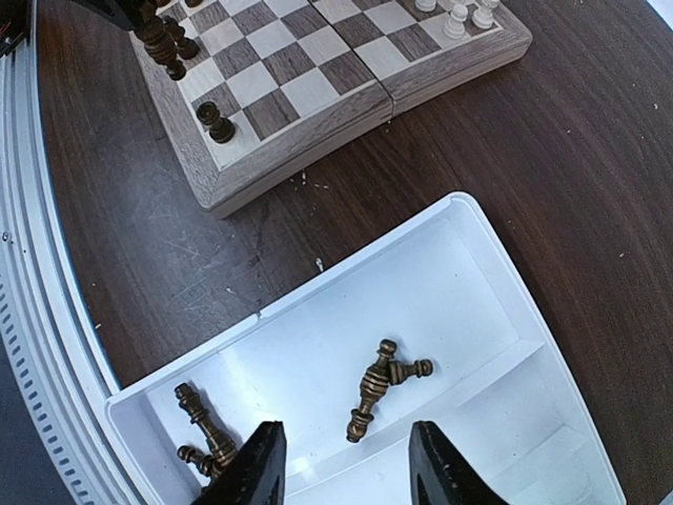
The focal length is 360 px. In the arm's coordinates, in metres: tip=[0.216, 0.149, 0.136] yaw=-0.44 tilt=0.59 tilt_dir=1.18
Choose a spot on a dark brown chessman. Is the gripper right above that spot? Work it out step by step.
Dark brown chessman: at (374, 381)
Spot straight below the gripper: (353, 372)
Error right in the picture ≈ 0.013 m
Error up in the picture ≈ -0.003 m
Picture right, in the arm's axes = (cos(yaw), sin(yaw)) = (cos(-0.44), sin(-0.44)) = (0.905, -0.426)
Picture up, in the arm's axes = (-sin(yaw), cos(yaw)) = (0.426, 0.905)
Move = error right × picture right + error up × picture up = 0.013 × (0.905, -0.426) + (-0.003) × (0.426, 0.905) = (0.010, -0.008) m
New position = tip + move = (0.216, 0.149) + (0.010, -0.008) = (0.226, 0.141) m
Length of the move = √(0.010² + (-0.008)²) = 0.013 m
Lined up (within 0.02 m)? 0.013 < 0.02, so yes
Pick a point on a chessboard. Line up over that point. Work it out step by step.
Chessboard: at (305, 74)
Spot straight below the gripper: (353, 372)
Error right in the picture ≈ -0.028 m
Error up in the picture ≈ 0.197 m
Picture right, in the arm's axes = (cos(yaw), sin(yaw)) = (cos(-0.44), sin(-0.44)) = (0.905, -0.426)
Picture up, in the arm's axes = (-sin(yaw), cos(yaw)) = (0.426, 0.905)
Move = error right × picture right + error up × picture up = -0.028 × (0.905, -0.426) + 0.197 × (0.426, 0.905) = (0.059, 0.190) m
New position = tip + move = (0.216, 0.149) + (0.059, 0.190) = (0.275, 0.339) m
Length of the move = √(0.059² + 0.190²) = 0.199 m
Lined up before the move (within 0.02 m)? 0.199 ≥ 0.02, so no
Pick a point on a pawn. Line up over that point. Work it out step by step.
Pawn: at (454, 26)
Spot straight below the gripper: (353, 372)
Error right in the picture ≈ 0.080 m
Error up in the picture ≈ 0.234 m
Picture right, in the arm's axes = (cos(yaw), sin(yaw)) = (cos(-0.44), sin(-0.44)) = (0.905, -0.426)
Picture up, in the arm's axes = (-sin(yaw), cos(yaw)) = (0.426, 0.905)
Move = error right × picture right + error up × picture up = 0.080 × (0.905, -0.426) + 0.234 × (0.426, 0.905) = (0.172, 0.178) m
New position = tip + move = (0.216, 0.149) + (0.172, 0.178) = (0.388, 0.327) m
Length of the move = √(0.172² + 0.178²) = 0.248 m
Lined up before the move (within 0.02 m)? 0.248 ≥ 0.02, so no
